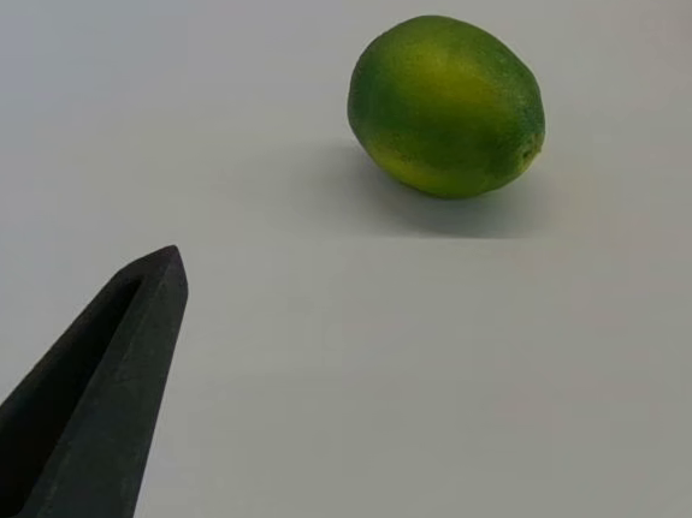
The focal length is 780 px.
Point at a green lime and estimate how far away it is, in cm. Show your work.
Position in the image: (444, 103)
Opposite edges: (368, 45), (522, 173)
Size in pixels = √((522 - 368)² + (173 - 45)²) = 200 px
Real size ≈ 7.6 cm
Distance = focal length · real size / size in pixels = 780 · 7.6 / 200 = 29.6 cm
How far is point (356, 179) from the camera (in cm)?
33.6
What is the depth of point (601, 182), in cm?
33.2
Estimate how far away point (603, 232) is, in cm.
30.4
